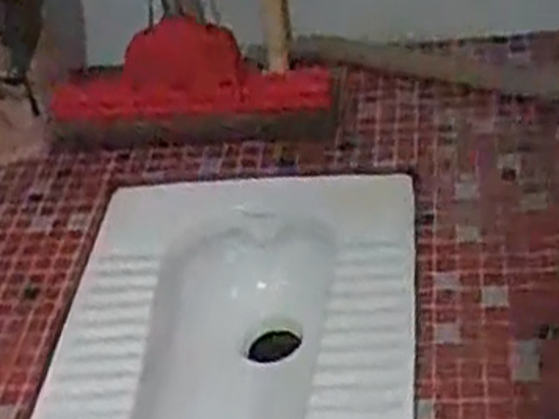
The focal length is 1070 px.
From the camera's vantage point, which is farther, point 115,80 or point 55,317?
point 115,80

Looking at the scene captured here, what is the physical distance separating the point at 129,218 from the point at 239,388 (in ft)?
0.81

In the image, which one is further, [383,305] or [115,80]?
[115,80]

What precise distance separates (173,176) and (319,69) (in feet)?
0.71

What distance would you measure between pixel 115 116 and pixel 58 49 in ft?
0.37

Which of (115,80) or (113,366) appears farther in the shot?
(115,80)

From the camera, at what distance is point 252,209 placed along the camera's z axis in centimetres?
124.8

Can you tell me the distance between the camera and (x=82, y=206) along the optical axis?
1226 millimetres

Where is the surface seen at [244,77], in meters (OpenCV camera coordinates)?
(-0.043, -0.160, 1.292)

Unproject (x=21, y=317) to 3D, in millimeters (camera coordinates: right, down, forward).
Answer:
(-272, 114, 1136)

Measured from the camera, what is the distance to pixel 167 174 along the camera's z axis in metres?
1.26

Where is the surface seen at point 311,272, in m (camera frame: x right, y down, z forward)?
(0.037, 0.073, 1.241)

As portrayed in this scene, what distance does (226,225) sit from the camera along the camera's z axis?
1.25 meters

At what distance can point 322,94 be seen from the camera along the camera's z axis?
50.80 inches

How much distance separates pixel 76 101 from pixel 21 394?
0.43 meters

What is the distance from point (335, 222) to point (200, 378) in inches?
10.17

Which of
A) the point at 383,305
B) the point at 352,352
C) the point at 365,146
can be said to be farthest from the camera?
the point at 365,146

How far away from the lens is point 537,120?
127.0 centimetres

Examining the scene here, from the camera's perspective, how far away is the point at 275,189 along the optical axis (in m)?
1.25

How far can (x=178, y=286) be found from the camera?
1276 mm

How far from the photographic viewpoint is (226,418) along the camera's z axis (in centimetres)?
130.6

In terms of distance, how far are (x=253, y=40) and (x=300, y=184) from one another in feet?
0.63

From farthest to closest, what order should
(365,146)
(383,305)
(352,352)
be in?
(365,146), (383,305), (352,352)
